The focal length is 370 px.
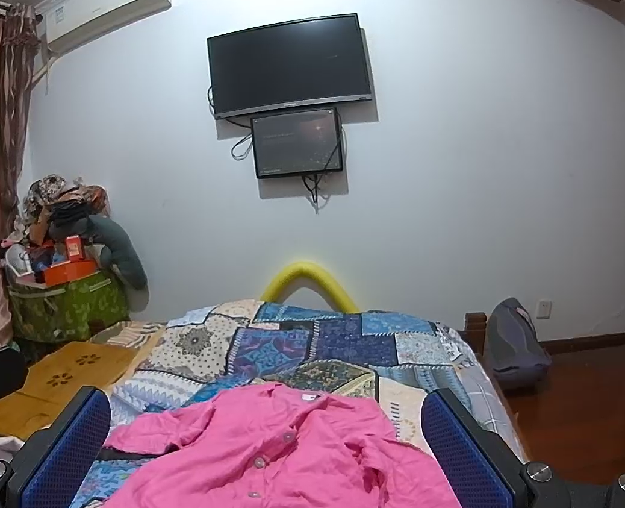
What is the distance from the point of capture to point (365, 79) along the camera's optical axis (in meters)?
1.53

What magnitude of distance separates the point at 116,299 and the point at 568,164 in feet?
8.10

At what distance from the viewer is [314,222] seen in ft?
5.71

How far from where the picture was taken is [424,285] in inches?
68.26

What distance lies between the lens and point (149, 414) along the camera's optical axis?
52.5 centimetres

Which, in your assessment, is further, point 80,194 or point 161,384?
point 80,194

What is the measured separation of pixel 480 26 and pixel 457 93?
0.42 m

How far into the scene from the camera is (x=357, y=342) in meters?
0.90

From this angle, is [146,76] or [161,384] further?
[146,76]

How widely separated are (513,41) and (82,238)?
239.5 centimetres

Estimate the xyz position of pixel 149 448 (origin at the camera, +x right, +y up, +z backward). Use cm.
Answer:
(-22.8, -27.6, -44.1)

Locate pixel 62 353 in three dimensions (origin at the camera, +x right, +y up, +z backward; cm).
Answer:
(-78.3, -30.3, -95.2)

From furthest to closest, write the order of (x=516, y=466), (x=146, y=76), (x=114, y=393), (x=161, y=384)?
(x=146, y=76) → (x=161, y=384) → (x=114, y=393) → (x=516, y=466)

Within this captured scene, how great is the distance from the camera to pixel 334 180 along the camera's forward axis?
66.72 inches

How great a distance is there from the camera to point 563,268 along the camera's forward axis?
5.361 feet

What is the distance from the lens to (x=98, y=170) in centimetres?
182.0

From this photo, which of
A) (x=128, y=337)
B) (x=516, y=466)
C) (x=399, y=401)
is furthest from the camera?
(x=128, y=337)

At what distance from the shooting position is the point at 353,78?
153.0 cm

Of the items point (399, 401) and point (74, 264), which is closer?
point (399, 401)

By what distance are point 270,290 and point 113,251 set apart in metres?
0.83

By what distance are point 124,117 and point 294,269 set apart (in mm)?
1241

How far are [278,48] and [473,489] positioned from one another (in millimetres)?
1789

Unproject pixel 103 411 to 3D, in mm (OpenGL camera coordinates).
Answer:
(-61, -46, -90)
